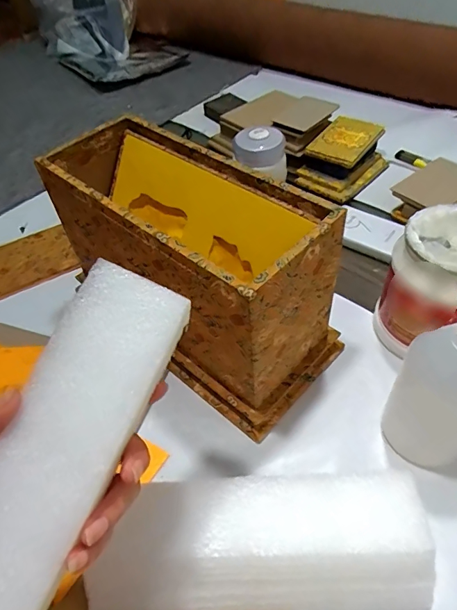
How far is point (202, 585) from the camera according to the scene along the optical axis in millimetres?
336

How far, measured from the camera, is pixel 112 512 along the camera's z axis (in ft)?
0.797

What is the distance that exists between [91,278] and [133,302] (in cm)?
2.8

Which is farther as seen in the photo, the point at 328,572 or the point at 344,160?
the point at 344,160

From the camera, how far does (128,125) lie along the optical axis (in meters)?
0.491

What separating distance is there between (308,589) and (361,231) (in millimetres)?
442

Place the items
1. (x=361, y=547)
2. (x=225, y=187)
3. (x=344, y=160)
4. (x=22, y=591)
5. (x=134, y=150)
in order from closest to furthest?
(x=22, y=591) → (x=361, y=547) → (x=225, y=187) → (x=134, y=150) → (x=344, y=160)

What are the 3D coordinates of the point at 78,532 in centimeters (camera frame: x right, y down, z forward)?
(-7.7, 11.6, 22.2)

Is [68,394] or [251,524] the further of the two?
[251,524]

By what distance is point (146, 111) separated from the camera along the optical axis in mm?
889

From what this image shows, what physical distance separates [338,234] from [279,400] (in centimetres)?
18.5

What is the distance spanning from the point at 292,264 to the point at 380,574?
0.246 meters

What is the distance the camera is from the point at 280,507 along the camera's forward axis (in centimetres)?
35.2

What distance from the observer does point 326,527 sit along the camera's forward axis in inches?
13.42

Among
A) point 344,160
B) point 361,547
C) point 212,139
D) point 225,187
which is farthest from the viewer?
point 212,139

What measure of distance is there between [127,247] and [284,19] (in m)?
0.778

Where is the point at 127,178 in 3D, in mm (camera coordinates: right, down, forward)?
(-115, -144, 496)

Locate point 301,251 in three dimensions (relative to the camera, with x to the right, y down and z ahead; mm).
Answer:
(56, -41, 332)

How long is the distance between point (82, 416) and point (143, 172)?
32.0 centimetres

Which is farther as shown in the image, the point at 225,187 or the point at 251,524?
the point at 225,187

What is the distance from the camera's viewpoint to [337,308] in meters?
0.517

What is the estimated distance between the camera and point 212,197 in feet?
1.436

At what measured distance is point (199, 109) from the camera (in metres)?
0.930
